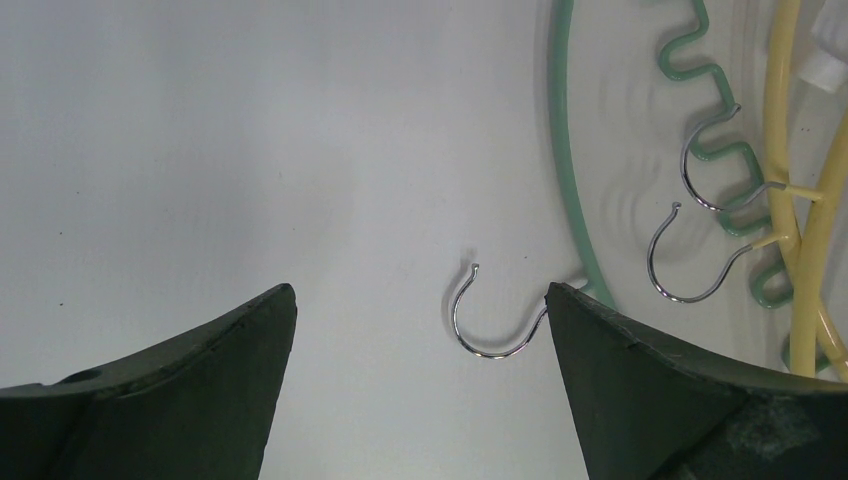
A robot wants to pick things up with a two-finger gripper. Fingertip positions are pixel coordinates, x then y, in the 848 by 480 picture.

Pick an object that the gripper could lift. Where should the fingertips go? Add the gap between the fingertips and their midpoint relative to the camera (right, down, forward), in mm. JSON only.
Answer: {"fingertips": [[672, 109], [734, 143]], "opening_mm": 41, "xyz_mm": [156, -65, 239]}

